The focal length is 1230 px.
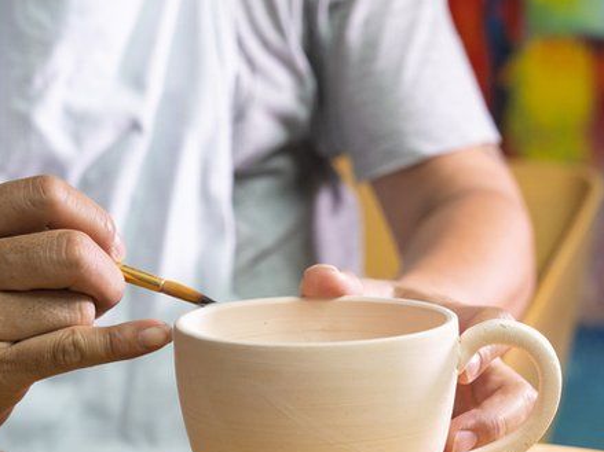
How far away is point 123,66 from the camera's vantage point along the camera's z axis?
1.19 m

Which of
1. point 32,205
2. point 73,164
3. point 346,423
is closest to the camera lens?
point 346,423

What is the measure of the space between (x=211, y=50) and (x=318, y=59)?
0.14 meters

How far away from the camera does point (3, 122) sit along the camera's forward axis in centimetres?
114

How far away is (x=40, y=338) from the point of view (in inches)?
27.5

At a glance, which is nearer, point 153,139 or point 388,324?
point 388,324

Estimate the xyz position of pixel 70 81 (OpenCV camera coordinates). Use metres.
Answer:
(-0.21, -0.13, 1.16)

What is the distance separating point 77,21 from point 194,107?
0.43ft

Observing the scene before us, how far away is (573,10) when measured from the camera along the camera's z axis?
78.8 inches

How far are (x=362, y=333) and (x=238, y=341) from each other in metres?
0.10

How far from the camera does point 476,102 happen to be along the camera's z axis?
1279 millimetres

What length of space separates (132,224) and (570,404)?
109 centimetres

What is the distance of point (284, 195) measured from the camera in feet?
4.27

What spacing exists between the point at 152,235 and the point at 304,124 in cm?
21

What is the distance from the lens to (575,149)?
2020mm

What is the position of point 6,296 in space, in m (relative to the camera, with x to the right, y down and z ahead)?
(-0.16, 0.04, 0.70)

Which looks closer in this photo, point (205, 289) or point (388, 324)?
point (388, 324)

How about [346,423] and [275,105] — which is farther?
[275,105]

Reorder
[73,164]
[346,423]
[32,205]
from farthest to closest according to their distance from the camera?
[73,164]
[32,205]
[346,423]

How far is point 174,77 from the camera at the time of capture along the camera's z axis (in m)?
1.21

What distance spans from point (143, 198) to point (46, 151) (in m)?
0.10

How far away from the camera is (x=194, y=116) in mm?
1184

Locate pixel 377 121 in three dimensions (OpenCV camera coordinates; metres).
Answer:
(0.08, -0.11, 1.24)
